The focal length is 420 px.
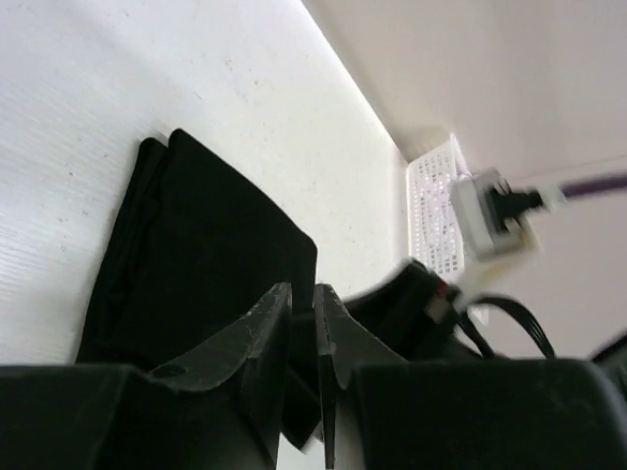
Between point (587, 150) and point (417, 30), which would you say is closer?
point (417, 30)

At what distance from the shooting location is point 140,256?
0.27m

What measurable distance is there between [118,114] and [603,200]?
3.019 ft

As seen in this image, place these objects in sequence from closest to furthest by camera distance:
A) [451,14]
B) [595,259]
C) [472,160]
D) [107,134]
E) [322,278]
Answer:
[107,134] < [322,278] < [451,14] < [595,259] < [472,160]

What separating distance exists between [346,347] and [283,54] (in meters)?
0.47

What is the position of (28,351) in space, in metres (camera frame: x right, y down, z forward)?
(-0.147, 0.060, 0.212)

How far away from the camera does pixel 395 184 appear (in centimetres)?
79.2

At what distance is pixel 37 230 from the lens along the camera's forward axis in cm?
22.5

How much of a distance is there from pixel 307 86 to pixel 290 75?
39 mm

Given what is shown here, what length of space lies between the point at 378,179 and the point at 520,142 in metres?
0.35

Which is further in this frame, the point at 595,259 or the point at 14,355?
the point at 595,259

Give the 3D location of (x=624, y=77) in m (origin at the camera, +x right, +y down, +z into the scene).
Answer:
(0.506, -0.256, 0.681)

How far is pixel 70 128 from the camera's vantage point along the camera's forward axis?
25.1 cm

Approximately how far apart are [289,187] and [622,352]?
351 mm

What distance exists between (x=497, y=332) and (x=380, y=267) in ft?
1.23

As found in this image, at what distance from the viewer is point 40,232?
22.6 centimetres

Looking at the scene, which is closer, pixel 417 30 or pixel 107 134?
pixel 107 134

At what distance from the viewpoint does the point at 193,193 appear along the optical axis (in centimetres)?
32.1

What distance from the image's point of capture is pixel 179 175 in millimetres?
311

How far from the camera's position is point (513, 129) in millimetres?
813

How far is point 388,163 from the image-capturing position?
77.1 cm

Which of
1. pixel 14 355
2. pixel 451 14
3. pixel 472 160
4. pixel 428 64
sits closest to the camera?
pixel 14 355

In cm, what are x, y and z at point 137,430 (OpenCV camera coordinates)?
(-1.5, 1.7, 3.5)
